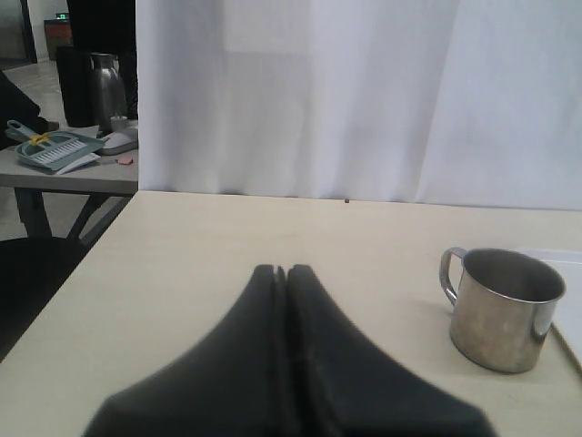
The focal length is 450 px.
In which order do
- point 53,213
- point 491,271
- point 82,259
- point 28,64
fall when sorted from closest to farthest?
point 491,271
point 82,259
point 53,213
point 28,64

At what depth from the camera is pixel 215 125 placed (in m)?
0.66

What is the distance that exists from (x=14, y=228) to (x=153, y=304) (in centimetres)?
74.5

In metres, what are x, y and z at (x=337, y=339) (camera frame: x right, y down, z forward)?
(0.008, 0.025, 0.078)

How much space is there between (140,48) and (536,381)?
0.59m

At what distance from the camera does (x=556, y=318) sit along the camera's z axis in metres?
0.46

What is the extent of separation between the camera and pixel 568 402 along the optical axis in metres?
0.36

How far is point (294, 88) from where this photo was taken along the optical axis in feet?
2.07

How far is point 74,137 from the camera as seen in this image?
0.92 m

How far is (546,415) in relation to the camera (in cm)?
35.3

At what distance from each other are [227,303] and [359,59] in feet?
1.20

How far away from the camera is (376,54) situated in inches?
23.84

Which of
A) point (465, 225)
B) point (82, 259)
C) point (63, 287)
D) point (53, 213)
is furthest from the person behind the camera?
point (53, 213)

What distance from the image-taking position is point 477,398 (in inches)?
14.46

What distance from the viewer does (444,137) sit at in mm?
655

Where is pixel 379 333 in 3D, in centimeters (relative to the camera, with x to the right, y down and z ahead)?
(8.7, 13.0, 43.3)

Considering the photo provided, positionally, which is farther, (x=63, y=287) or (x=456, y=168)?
(x=456, y=168)

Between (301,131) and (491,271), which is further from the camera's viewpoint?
(301,131)

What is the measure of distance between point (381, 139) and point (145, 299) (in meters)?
0.39

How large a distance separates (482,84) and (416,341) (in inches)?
14.89

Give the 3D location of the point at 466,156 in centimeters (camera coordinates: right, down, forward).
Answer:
(26.1, -6.2, 66.6)

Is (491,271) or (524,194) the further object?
(524,194)

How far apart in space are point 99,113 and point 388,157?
0.69m
